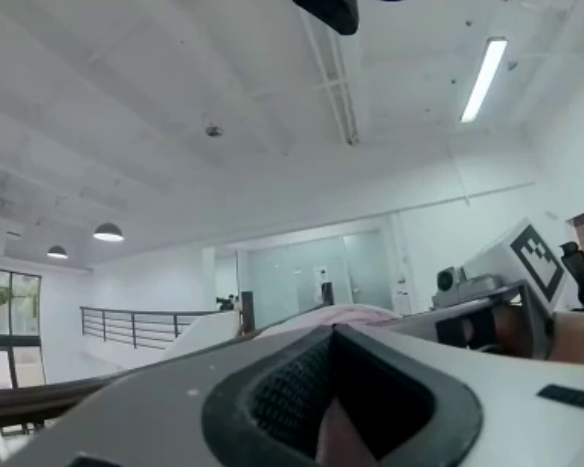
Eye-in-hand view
What depth does the camera see the spot at pixel (162, 231) at, in metres? A rough figure will do. Answer: 4.4 m
Tell me if the spot at pixel (458, 99) is beyond 5 m from the camera. Answer: no
Estimate the distance between the camera and the spot at pixel (269, 302). In metres, please. A rough figure will do. Answer: 5.3 m
Check whether the distance from the camera to the spot at pixel (224, 141) exceeds 1.7 m. Answer: yes
What's the depth to the spot at pixel (336, 133), in metres? A rough figure will do. Answer: 3.4 m
